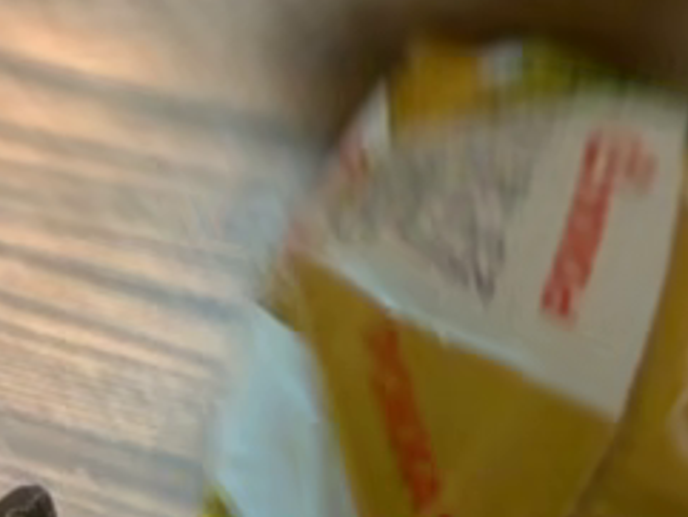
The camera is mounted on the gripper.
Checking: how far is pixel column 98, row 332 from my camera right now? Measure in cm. That's 14.0 centimetres.
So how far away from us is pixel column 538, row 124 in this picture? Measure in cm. Its depth is about 8.5 centimetres.
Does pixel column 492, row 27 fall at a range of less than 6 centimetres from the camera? No
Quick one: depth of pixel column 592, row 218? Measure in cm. I'd say 7.7 centimetres.
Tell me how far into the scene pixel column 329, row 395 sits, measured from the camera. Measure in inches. It's about 2.9 inches away.
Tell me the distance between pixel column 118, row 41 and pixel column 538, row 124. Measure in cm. About 5.5 centimetres.
